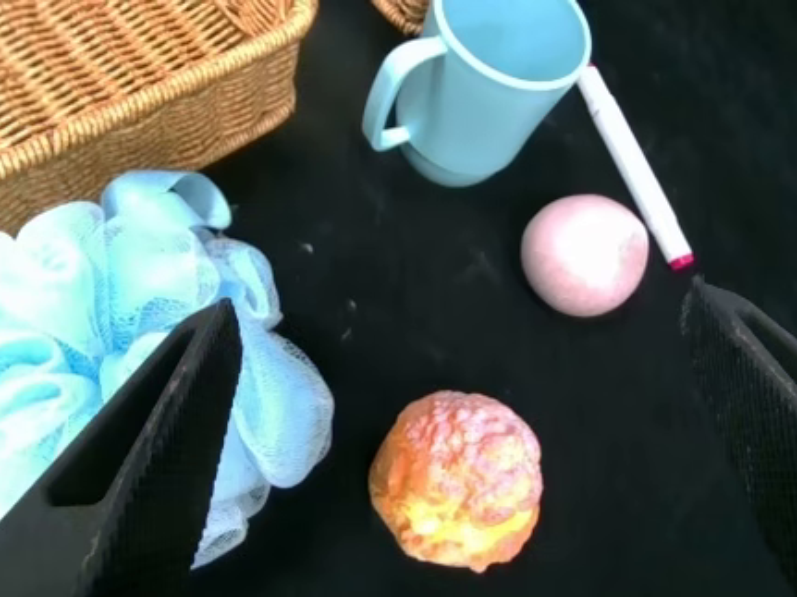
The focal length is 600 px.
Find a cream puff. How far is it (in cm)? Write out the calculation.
Position in the image: (455, 475)
Edge pixels: (440, 564), (474, 394)
Span in the image = sqrt((474 - 440)**2 + (564 - 394)**2) = 173 px
Physical span ~ 7.3 cm
Distance from the camera = focal length * physical span / span in the image = 600 * 7.3 / 173 = 25.3 cm
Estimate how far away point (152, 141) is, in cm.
26.1
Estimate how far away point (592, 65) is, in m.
0.420
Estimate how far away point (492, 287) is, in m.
0.329
